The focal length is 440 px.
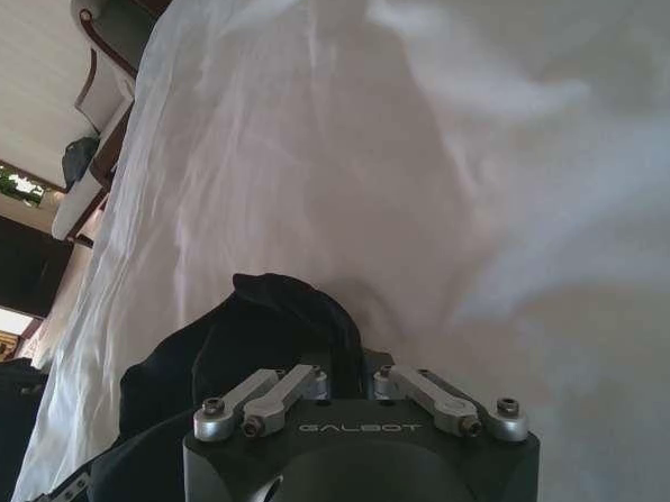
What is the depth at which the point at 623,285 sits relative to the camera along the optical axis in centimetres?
14.0

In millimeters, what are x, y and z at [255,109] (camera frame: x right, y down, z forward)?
(-75, -134, 417)

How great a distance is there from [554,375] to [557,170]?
80 millimetres

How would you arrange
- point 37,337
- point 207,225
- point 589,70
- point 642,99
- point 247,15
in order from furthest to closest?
1. point 37,337
2. point 247,15
3. point 207,225
4. point 589,70
5. point 642,99

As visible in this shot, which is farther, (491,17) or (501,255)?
(491,17)

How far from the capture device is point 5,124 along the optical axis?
3.38 m

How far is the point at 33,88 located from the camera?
10.474ft

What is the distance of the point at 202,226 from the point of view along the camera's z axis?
401 millimetres

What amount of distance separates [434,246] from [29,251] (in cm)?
508.8

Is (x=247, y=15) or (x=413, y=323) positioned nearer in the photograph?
(x=413, y=323)

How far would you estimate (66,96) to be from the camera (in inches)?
128.59

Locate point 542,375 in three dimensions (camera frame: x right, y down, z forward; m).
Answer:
(0.069, 0.041, 0.146)

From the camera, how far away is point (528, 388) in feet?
0.48

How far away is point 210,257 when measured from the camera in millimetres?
363

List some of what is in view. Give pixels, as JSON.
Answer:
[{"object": "clothes", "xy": [251, 337]}]

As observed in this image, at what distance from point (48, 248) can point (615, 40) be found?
5178mm

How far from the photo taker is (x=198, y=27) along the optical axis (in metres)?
0.77

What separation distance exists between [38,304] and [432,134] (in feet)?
16.02
